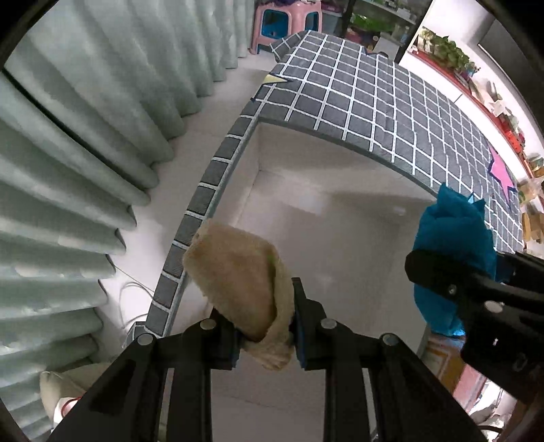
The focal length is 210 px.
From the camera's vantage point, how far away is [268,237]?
233 millimetres

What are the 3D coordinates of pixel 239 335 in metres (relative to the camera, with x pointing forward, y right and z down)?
(0.078, -0.011, 0.043)

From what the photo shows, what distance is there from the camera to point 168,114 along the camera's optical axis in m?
0.689

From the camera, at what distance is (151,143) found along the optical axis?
2.232 ft

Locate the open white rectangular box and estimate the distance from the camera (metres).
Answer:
(340,218), 0.238 metres

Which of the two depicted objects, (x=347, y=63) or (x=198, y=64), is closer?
(x=347, y=63)

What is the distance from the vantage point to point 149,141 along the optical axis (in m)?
0.661

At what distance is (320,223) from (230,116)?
885 millimetres

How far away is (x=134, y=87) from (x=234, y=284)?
0.745m

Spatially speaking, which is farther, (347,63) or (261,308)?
(347,63)

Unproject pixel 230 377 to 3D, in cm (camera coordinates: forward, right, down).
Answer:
(19.9, -4.3, 17.0)

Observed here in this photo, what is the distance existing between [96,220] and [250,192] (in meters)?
0.697

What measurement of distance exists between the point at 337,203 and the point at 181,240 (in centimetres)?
18.9

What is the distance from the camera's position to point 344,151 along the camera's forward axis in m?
0.161

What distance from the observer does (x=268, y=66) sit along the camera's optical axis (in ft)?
3.224

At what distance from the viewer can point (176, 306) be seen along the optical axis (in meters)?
0.126

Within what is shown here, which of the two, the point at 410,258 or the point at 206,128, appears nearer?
the point at 410,258

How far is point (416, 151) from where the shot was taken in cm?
26.5
